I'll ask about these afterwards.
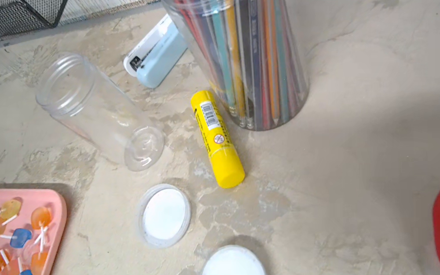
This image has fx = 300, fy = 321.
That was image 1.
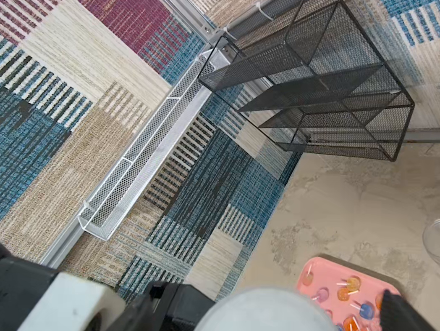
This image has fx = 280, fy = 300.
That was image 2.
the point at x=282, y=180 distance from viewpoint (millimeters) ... 889
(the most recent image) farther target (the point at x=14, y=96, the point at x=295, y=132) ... point at x=295, y=132
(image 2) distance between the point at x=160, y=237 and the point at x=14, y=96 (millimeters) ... 396
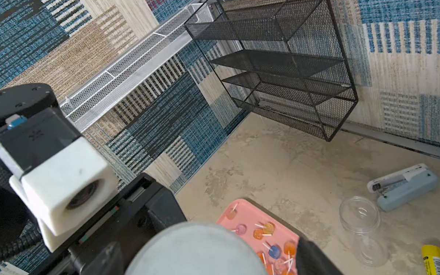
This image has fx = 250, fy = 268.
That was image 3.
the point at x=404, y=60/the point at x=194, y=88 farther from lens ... point at x=194, y=88
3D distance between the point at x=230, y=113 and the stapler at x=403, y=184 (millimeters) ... 561
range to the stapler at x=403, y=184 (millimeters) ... 469
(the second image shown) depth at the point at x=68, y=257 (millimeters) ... 664
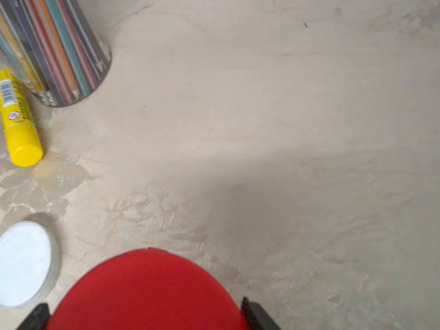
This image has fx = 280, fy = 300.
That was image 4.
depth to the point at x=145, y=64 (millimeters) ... 246
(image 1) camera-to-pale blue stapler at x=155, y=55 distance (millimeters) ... 355
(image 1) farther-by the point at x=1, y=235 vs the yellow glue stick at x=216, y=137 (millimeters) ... 65
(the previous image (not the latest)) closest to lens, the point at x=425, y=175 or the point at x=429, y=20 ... point at x=429, y=20
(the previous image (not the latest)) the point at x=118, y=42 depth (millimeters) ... 629
